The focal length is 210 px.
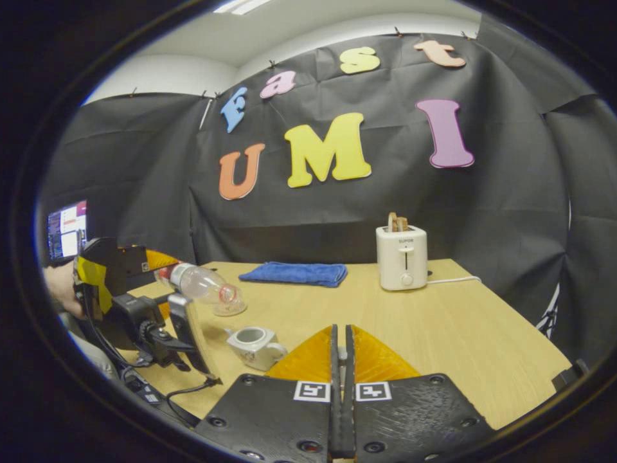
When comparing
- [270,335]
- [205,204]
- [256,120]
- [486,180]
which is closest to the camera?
[270,335]

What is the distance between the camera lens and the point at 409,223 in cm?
71.6

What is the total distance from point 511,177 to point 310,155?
2.698ft

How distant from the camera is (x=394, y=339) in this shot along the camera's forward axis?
0.962ft

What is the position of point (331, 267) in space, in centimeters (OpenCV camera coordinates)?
(8.4, 14.6, 74.7)

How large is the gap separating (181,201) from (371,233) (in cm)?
130.6

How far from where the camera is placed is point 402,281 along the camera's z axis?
1.594ft

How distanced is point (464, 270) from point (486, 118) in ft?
2.210

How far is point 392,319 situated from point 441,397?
37.0 cm

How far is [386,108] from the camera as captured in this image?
68.3 cm

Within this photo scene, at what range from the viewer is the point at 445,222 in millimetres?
649

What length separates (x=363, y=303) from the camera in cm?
47.0

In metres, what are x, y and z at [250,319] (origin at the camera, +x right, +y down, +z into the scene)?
(-0.141, 0.224, 0.437)

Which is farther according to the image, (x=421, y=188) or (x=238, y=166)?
(x=238, y=166)

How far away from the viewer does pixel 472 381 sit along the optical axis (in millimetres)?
135

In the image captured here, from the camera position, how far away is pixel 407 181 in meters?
0.688

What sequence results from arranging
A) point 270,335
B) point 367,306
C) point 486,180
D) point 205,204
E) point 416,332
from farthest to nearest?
point 205,204 > point 486,180 > point 367,306 > point 416,332 > point 270,335

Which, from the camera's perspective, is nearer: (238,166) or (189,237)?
(238,166)

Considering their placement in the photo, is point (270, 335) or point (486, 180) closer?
point (270, 335)

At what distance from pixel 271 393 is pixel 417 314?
407mm

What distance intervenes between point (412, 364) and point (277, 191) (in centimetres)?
93.1

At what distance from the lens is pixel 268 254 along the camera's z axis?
3.444 feet

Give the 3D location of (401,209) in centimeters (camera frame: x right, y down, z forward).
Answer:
(33.6, -10.0, 71.9)
